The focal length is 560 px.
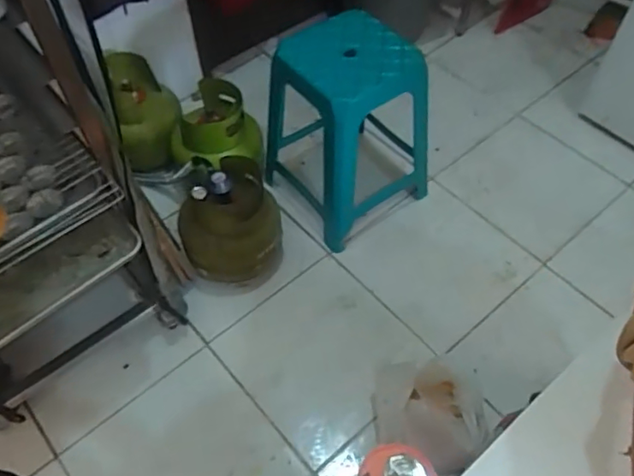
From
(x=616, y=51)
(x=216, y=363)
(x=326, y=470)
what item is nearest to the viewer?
(x=326, y=470)

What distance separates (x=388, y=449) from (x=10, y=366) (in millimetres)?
836

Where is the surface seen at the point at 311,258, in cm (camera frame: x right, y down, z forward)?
(-1.4, 5.3, 146.6)

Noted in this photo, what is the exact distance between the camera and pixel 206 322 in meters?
1.376

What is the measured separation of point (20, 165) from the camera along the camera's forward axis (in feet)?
3.341

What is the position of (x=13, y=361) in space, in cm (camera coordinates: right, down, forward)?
(-67.3, 27.4, 122.9)

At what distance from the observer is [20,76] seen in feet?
3.560

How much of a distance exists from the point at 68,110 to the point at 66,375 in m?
0.676

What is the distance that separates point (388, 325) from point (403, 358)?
3.60 inches

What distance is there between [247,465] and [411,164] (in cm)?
84.1

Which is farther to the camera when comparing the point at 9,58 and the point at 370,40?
the point at 370,40

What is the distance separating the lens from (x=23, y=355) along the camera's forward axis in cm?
123.2

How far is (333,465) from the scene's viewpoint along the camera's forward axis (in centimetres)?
118.8

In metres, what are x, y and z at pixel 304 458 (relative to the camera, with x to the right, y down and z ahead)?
(-0.028, 0.479, 1.204)

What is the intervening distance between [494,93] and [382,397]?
3.673ft

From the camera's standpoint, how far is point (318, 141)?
1.585m

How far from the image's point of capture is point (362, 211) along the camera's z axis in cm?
155.6

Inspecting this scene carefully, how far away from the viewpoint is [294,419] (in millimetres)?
1265

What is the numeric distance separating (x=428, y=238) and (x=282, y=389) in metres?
0.631

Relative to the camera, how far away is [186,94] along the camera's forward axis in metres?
1.725

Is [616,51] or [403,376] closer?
[403,376]

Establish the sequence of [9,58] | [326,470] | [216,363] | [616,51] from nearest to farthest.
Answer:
[9,58], [326,470], [216,363], [616,51]

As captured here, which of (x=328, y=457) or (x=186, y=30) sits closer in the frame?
(x=328, y=457)
